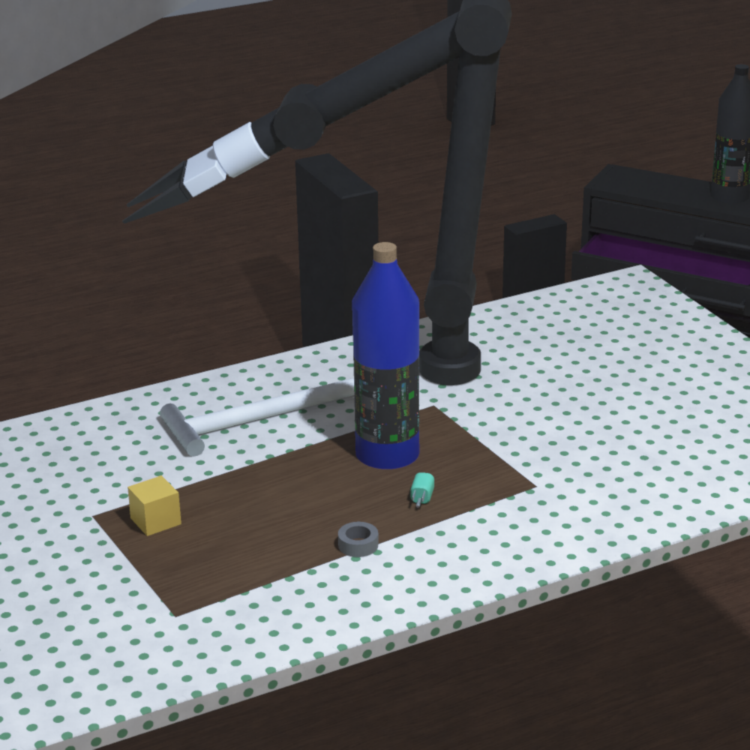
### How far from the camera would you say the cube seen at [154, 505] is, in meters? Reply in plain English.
It's roughly 2.18 metres from the lens.

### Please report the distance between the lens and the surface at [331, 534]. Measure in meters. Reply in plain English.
About 2.19 metres.

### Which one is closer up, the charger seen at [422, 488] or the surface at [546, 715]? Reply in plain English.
The charger seen at [422, 488] sits closer.

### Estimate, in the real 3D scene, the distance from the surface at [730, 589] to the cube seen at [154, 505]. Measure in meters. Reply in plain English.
Estimated: 1.61 metres.

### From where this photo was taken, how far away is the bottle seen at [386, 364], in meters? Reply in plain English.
Approximately 2.25 metres.

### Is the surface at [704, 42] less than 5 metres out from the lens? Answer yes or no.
No.

